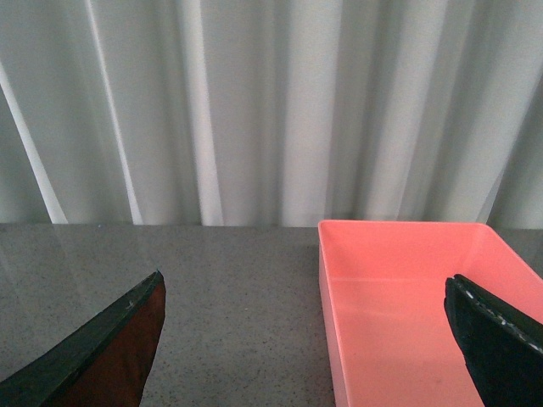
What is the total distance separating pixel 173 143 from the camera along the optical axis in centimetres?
63.0

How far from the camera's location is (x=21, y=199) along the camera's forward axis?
0.678 metres

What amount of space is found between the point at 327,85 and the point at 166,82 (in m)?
0.271

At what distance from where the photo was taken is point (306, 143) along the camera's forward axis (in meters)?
0.595

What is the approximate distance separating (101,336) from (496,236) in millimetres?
547

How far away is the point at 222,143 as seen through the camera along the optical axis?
588 mm

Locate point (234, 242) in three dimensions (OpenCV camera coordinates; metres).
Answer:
(-0.070, 0.065, 0.638)

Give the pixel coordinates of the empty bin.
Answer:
(407, 315)

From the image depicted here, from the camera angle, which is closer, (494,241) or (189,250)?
(494,241)

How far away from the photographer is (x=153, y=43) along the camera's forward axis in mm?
528

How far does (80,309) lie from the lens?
486 mm

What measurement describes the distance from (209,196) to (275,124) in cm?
18.6

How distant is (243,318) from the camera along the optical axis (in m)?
0.473

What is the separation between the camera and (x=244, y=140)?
601 mm

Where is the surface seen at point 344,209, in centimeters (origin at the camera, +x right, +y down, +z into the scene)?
(15.3, 0.4, 70.6)

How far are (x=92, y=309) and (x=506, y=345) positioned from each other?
52.7cm

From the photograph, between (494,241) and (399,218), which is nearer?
(494,241)
